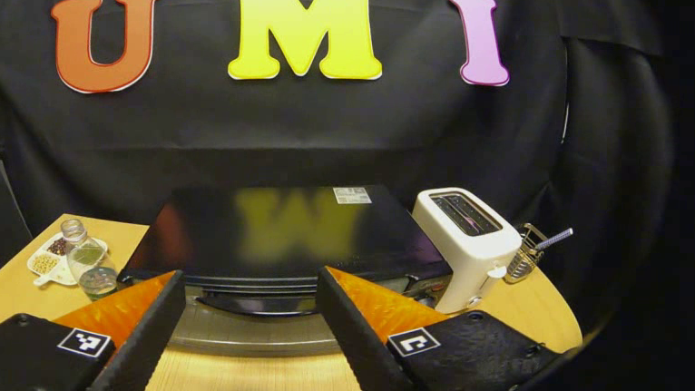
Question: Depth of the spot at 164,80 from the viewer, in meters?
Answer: approx. 0.460m

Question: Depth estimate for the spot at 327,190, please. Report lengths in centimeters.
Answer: approx. 39.0cm

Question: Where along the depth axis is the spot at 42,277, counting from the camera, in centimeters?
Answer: approx. 26.4cm

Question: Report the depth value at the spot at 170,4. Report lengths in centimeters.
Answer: approx. 39.1cm

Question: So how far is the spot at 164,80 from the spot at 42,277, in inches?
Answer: approx. 20.3in

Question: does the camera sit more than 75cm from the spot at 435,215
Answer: no

